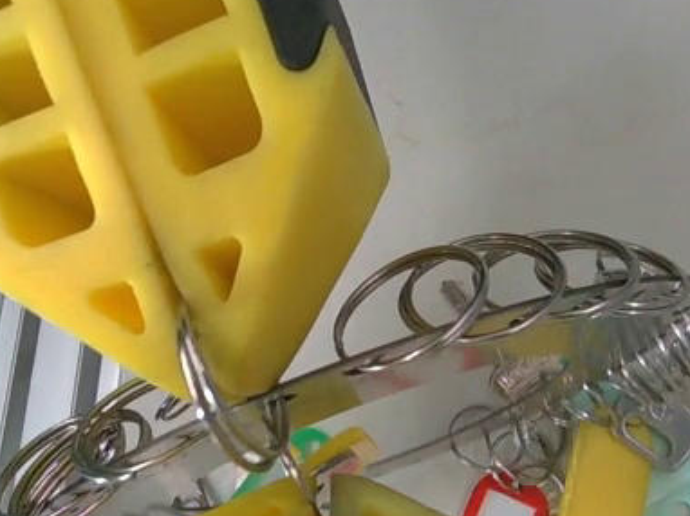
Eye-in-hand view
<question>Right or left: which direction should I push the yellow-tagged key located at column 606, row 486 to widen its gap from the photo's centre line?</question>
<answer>right</answer>
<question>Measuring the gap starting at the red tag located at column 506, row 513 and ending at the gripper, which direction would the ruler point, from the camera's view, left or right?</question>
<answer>left</answer>
